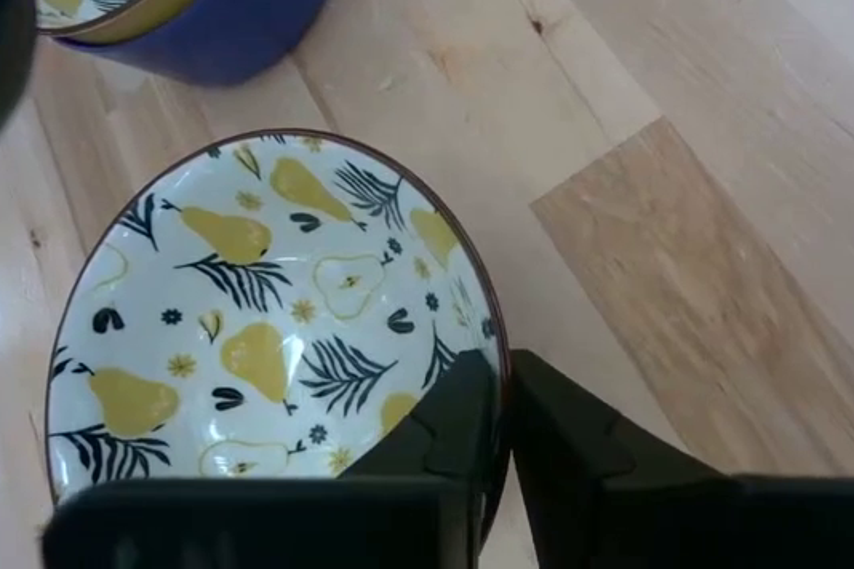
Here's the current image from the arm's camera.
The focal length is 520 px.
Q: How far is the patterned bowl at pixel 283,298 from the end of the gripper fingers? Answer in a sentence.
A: Distance from the claw tips to the patterned bowl at pixel 283,298 is estimated at 74 mm.
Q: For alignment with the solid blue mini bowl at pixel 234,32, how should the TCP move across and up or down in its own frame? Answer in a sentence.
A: The alignment correction needed for the solid blue mini bowl at pixel 234,32 in the gripper's own frame is 84 mm to the left and 77 mm up.
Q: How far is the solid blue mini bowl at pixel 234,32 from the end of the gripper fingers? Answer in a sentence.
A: Distance from the claw tips to the solid blue mini bowl at pixel 234,32 is estimated at 147 mm.
